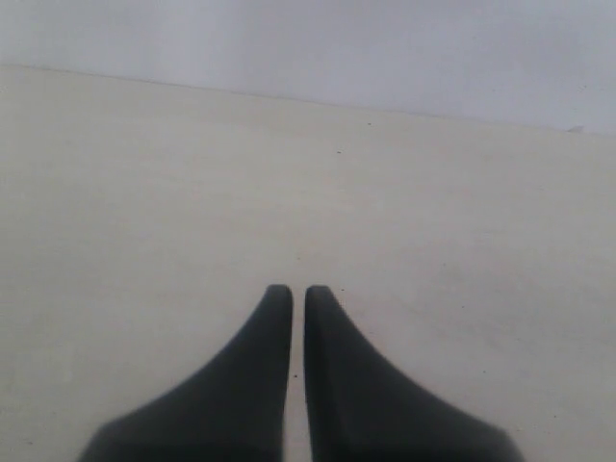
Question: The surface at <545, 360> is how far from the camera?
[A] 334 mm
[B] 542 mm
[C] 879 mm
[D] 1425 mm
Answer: A

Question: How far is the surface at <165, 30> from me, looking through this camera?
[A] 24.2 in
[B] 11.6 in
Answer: A

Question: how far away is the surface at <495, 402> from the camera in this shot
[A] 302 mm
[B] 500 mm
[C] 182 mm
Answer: A

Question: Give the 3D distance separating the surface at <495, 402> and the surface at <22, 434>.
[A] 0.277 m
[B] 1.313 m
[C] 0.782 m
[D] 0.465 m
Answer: A

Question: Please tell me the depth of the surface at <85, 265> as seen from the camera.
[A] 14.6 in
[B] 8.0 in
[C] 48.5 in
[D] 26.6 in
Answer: A

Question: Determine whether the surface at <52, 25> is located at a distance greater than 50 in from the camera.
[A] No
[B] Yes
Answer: A

